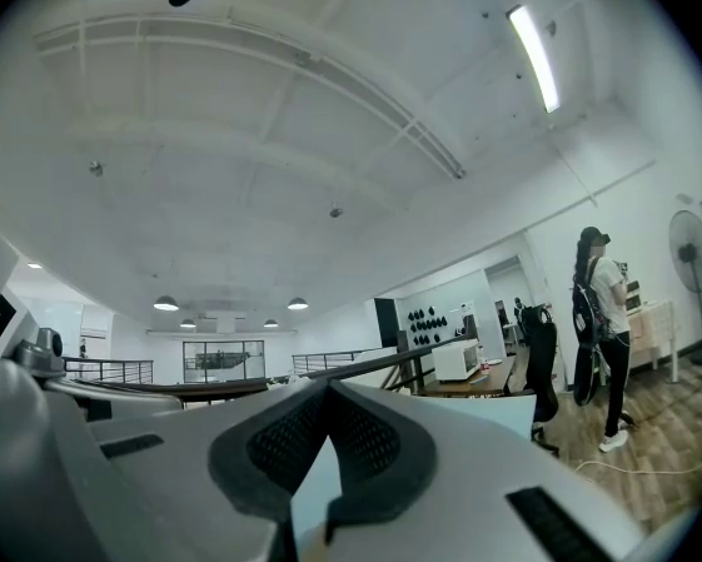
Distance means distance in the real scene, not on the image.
As the crow flies, the spot at pixel (x=398, y=193) to the spot at pixel (x=366, y=299) is 2.45 m.
The spot at pixel (x=195, y=367) is more remote from the camera than the spot at pixel (x=368, y=204) by 1.68 m.
In the real scene, the spot at pixel (x=195, y=367) and the spot at pixel (x=282, y=222) are separated by 6.51 m, point to point.
The spot at pixel (x=260, y=349) lies at roughly 6.49 m from the camera.
Between the spot at pixel (x=282, y=222) and the spot at pixel (x=366, y=299), the nearer to the camera turns out to be the spot at pixel (x=282, y=222).
The depth of the spot at pixel (x=167, y=323) is 5.26 m.
